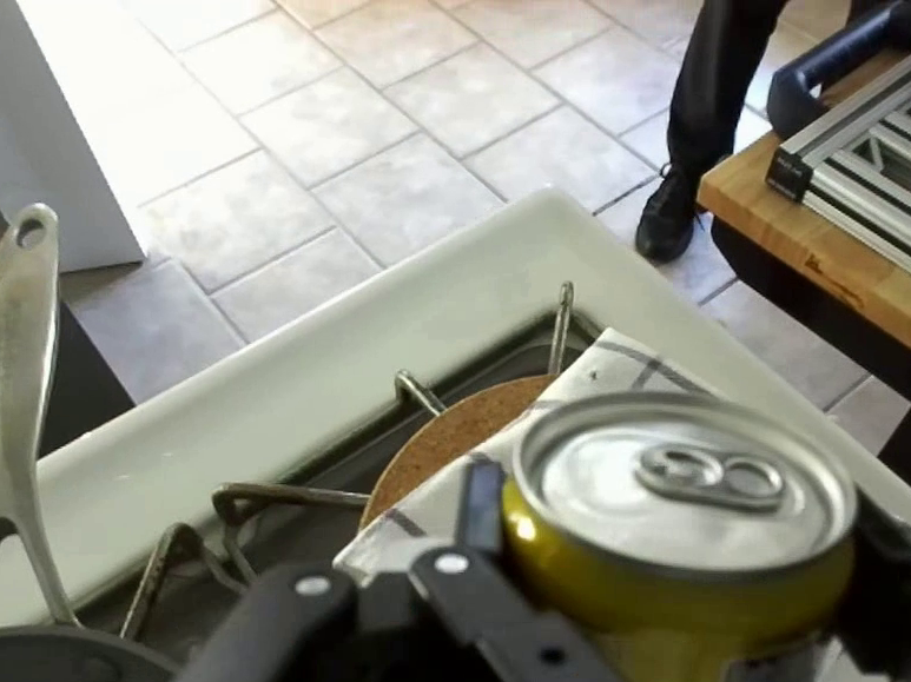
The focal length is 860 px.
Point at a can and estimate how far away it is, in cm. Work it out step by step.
Position in the image: (680, 508)
Opposite edges: (507, 538), (852, 555)
Size in pixels = sqrt((852 - 507)**2 + (555 - 538)**2) = 345 px
Actual size ~ 5.4 cm
Distance from the camera = focal length * actual size / size in pixels = 860 * 5.4 / 345 = 13.5 cm
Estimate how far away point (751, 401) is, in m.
0.432
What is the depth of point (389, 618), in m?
0.118
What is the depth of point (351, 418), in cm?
43.5
